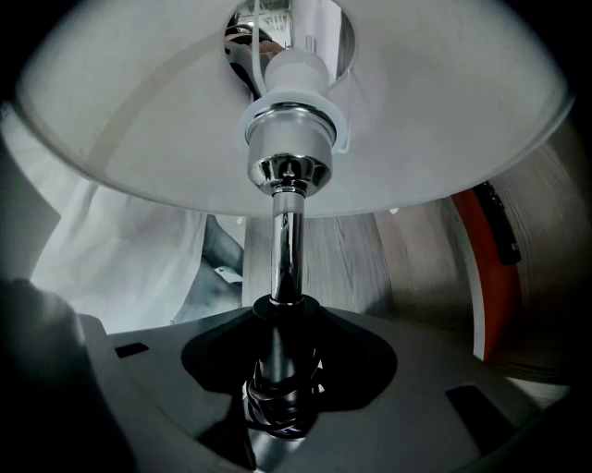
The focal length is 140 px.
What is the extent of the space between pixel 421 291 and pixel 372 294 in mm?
145

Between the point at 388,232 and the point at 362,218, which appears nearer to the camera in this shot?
the point at 388,232

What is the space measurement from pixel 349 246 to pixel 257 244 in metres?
0.296

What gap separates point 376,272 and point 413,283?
0.399ft

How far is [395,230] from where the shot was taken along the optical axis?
36.2 centimetres

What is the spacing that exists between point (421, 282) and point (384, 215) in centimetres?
24.2

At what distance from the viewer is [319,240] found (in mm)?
432

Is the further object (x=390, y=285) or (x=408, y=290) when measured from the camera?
(x=390, y=285)

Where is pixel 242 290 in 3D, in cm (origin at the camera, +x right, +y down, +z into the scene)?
(-16.1, 16.5, 39.5)

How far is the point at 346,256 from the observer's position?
1.348 ft

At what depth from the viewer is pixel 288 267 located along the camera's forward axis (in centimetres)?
8.1

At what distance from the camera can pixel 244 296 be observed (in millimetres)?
390

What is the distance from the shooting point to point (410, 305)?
281mm

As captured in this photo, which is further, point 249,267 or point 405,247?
point 249,267

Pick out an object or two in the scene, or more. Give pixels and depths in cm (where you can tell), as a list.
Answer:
- chrome stem (287, 249): 8.1 cm
- shade (138, 119)

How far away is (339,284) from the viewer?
38.3 centimetres

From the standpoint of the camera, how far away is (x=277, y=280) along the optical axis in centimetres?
8.2

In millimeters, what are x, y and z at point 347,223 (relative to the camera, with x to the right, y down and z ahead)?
(172, -45, 447)
